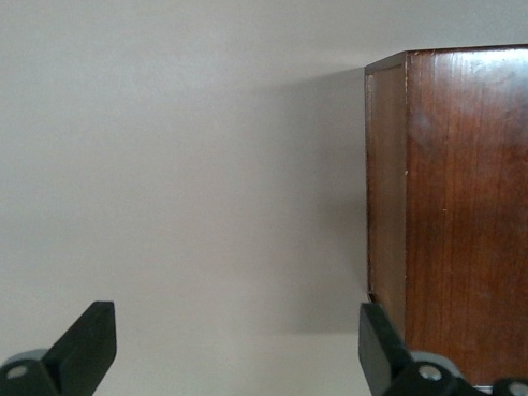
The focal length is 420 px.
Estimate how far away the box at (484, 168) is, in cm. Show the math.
Actual size ≈ 33.6 cm
Endpoints: (484, 48), (484, 383)
Size in pixels = 383 - 48 = 335 px
Distance from the camera = focal length * actual size / size in pixels = 420 * 33.6 / 335 = 42.1 cm
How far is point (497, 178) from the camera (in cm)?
39.0
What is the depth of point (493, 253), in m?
0.402
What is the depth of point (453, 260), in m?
0.406
